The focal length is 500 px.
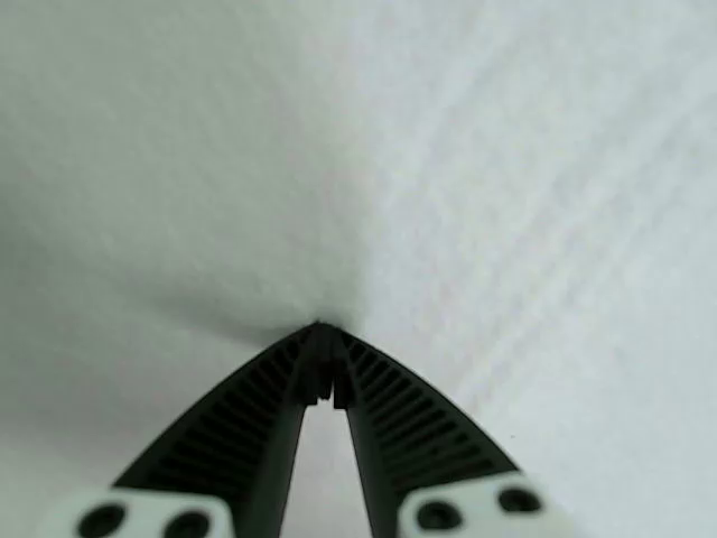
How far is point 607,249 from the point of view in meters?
0.144

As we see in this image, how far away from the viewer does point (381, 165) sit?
0.120 m

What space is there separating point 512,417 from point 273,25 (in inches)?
5.73

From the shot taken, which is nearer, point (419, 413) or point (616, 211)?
point (419, 413)

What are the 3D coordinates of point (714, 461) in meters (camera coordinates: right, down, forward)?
(0.151, 0.081, 0.213)

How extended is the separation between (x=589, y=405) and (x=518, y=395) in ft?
0.093

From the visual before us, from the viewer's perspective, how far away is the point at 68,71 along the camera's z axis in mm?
102

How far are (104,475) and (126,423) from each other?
27 mm

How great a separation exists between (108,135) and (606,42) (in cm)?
11.1

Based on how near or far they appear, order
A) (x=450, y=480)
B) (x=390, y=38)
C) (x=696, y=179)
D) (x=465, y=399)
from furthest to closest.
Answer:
(x=465, y=399) → (x=696, y=179) → (x=390, y=38) → (x=450, y=480)

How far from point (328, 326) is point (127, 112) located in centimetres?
6.8

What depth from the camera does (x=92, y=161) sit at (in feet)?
0.369

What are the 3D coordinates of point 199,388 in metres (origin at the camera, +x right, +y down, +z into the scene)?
(-0.047, 0.036, 0.151)

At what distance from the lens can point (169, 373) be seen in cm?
14.6

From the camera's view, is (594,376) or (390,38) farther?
(594,376)

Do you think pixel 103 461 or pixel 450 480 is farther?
pixel 103 461

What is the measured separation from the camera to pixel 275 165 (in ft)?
0.381

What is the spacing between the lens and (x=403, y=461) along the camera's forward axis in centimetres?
8.6

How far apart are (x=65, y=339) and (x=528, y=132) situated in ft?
0.429

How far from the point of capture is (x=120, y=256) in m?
0.125

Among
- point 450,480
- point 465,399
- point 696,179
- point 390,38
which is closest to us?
point 450,480

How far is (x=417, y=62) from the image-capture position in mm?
109

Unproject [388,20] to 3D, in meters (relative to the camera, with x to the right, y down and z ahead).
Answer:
(0.006, -0.050, 0.103)
